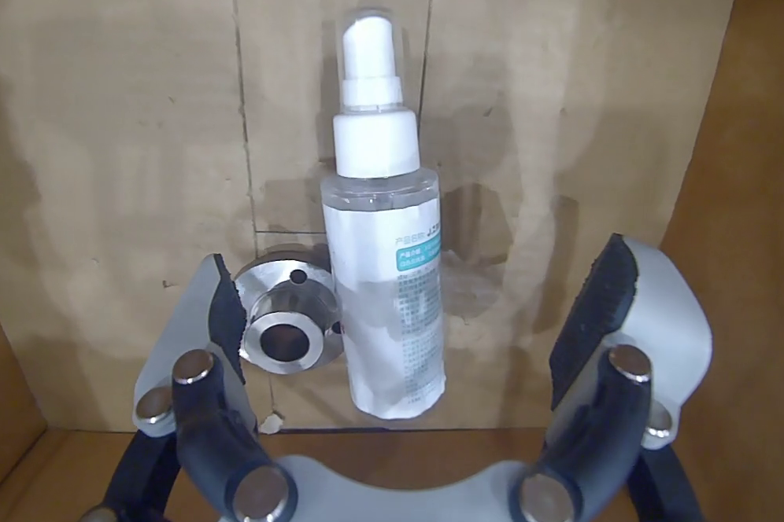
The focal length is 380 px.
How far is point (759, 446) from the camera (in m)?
0.114
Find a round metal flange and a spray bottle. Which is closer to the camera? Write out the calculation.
Round metal flange: pixel (288, 292), depth ≈ 14.7 cm
Spray bottle: pixel (379, 203), depth ≈ 11.1 cm
Compare the depths: 11.1 < 14.7
Closer to the camera: spray bottle
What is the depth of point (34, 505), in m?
0.146
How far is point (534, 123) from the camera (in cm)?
13.7
